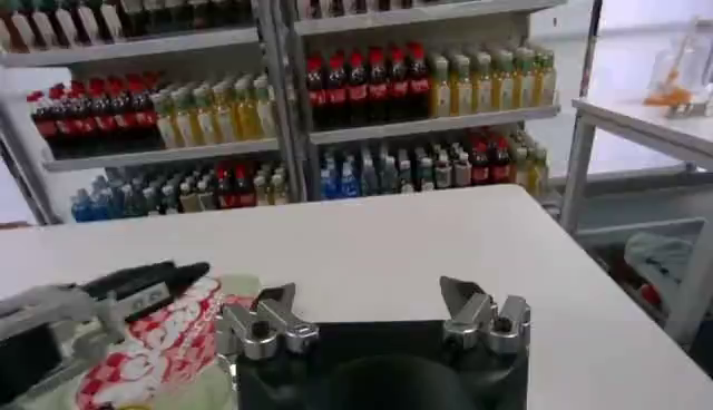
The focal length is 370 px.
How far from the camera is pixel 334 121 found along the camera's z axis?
4.350 feet

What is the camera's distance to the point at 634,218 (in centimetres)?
190.8

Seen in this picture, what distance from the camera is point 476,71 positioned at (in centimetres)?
125.3

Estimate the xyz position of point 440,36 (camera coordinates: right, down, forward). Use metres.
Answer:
(0.320, -0.707, 1.476)

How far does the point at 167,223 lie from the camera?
2.093ft

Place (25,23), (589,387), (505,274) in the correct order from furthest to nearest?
(25,23), (505,274), (589,387)

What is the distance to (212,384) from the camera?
331 millimetres

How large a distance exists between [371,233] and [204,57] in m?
1.303

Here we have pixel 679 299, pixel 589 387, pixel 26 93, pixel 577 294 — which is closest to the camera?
pixel 589 387

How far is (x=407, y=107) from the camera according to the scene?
1315mm

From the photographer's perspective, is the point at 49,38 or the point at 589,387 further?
the point at 49,38

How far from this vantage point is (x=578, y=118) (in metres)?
1.146

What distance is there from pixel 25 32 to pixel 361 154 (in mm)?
1188

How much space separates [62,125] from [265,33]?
817 millimetres

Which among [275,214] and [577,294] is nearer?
[577,294]

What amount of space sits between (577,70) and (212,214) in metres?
1.769

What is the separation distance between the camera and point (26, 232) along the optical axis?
2.168 feet

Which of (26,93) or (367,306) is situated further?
(26,93)

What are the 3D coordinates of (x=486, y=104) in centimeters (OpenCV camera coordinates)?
(43.8, -37.8, 128.6)

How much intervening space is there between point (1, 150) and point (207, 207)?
26.52 inches

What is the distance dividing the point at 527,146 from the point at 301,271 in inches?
46.68

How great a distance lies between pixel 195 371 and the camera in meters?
0.345

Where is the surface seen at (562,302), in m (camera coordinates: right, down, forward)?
(0.211, 0.094, 0.384)
